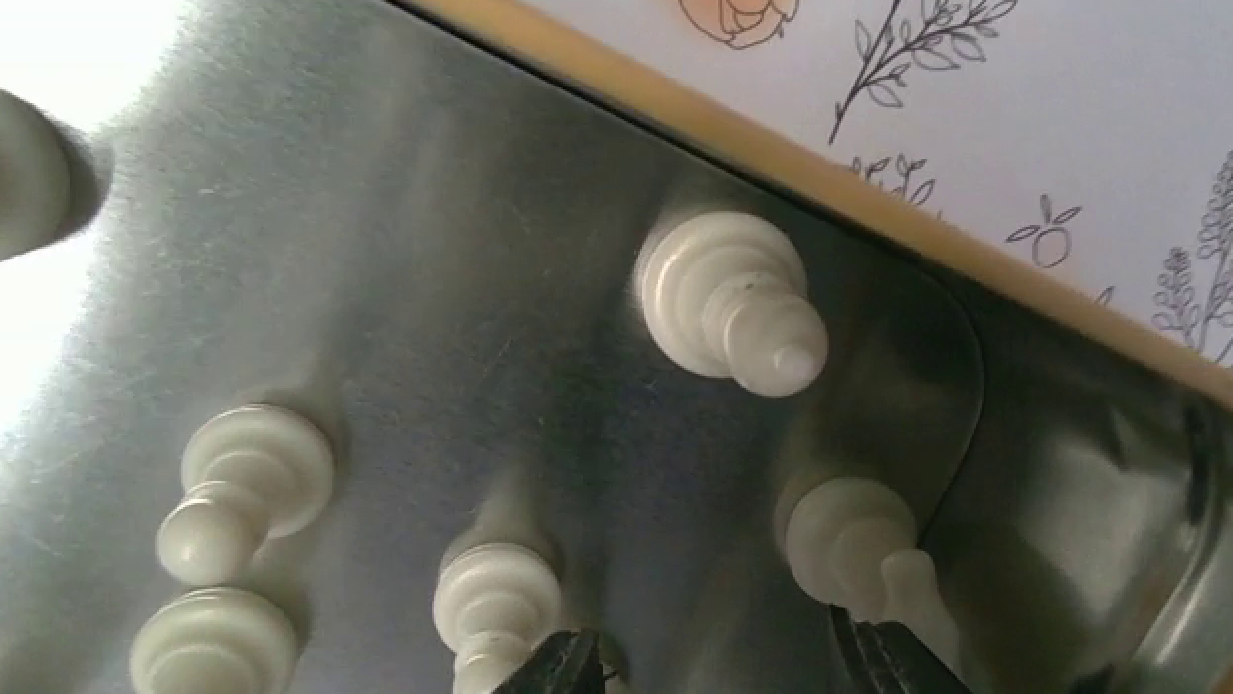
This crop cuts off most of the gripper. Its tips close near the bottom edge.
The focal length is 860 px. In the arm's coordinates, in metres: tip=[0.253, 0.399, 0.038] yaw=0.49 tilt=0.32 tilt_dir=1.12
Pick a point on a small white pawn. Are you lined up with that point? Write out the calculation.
Small white pawn: pixel (259, 454)
Spot straight below the gripper: (694, 581)
Error right in the picture: about -0.050 m
Error up in the picture: about 0.025 m
Picture right, in the arm's axes = (cos(yaw), sin(yaw)) = (cos(0.49), sin(0.49)) = (0.882, 0.471)
Picture up, in the arm's axes = (-sin(yaw), cos(yaw)) = (-0.471, 0.882)
Move = error right * picture right + error up * picture up = -0.050 * (0.882, 0.471) + 0.025 * (-0.471, 0.882) = (-0.056, -0.002) m
Goal = tip + move = (0.253, 0.399) + (-0.056, -0.002) = (0.197, 0.397) m
Distance to move = sqrt((-0.056)^2 + (-0.002)^2) = 0.056 m
Lined up (within 0.02 m)? 0.056 >= 0.02, so no
